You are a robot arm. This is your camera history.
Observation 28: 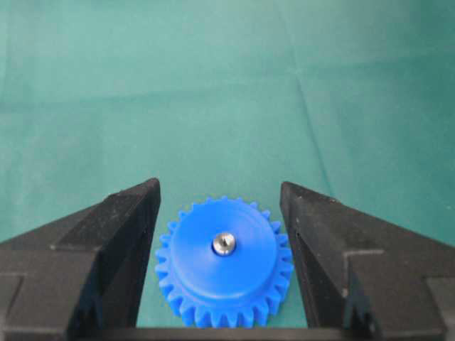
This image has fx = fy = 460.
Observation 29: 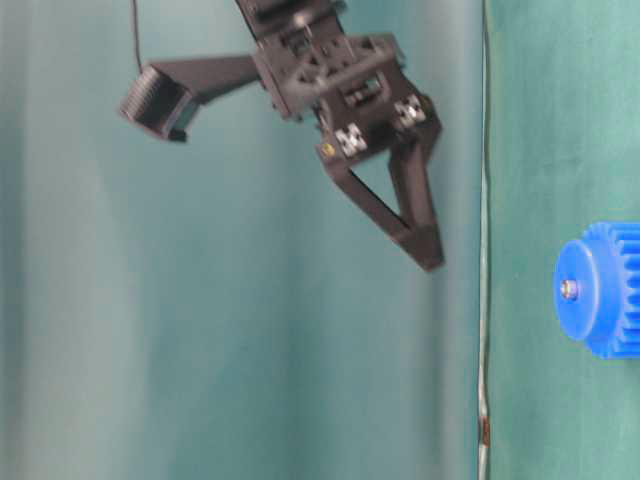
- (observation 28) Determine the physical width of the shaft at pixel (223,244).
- around 0.013 m
